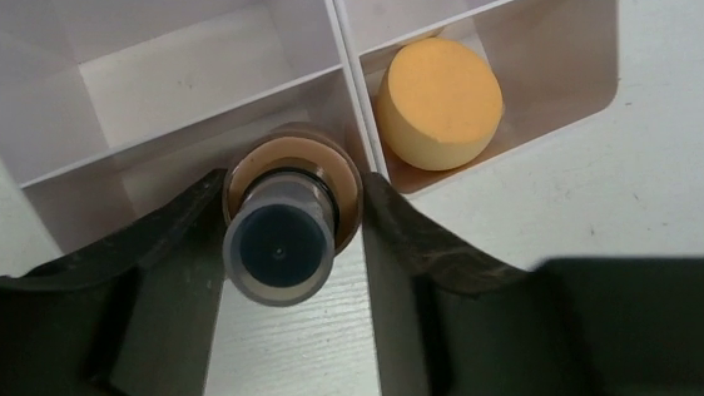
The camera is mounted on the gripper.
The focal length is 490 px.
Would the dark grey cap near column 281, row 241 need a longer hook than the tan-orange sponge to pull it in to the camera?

No

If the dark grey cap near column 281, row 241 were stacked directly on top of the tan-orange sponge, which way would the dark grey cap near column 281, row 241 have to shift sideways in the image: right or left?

Right

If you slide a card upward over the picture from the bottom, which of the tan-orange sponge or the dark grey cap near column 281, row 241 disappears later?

The tan-orange sponge

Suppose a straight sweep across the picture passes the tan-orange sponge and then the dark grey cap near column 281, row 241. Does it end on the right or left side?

Left

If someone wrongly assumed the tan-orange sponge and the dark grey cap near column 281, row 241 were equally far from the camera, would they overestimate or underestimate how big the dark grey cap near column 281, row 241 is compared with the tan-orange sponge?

Overestimate

